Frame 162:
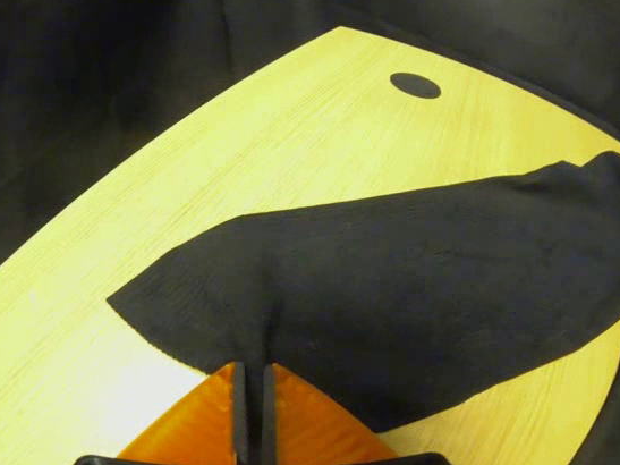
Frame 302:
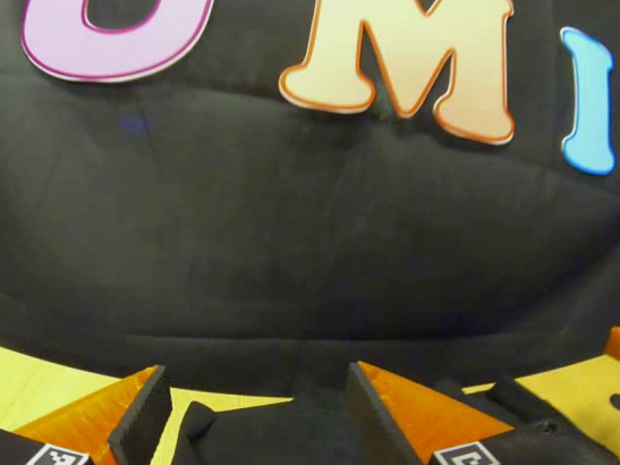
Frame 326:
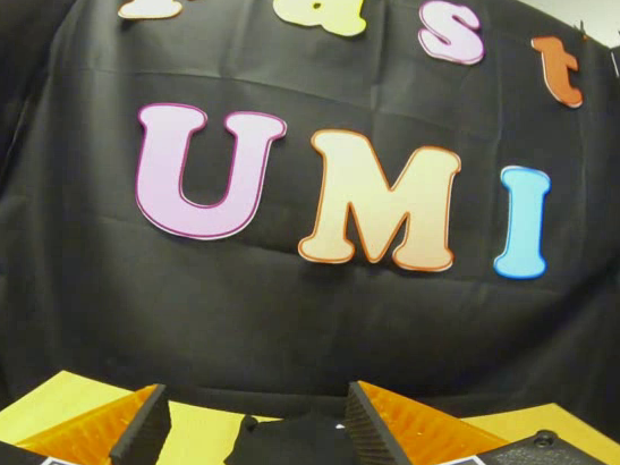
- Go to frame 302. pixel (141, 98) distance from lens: 33.3 centimeters
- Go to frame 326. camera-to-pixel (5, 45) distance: 45.1 centimeters
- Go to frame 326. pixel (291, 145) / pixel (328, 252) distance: 24.7 centimeters
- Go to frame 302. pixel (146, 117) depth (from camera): 34.2 centimeters
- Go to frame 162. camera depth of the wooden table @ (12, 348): 11.6 centimeters
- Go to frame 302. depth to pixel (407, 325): 51.8 centimeters
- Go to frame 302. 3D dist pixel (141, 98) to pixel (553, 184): 57.3 centimeters
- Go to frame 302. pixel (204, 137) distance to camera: 36.1 centimeters
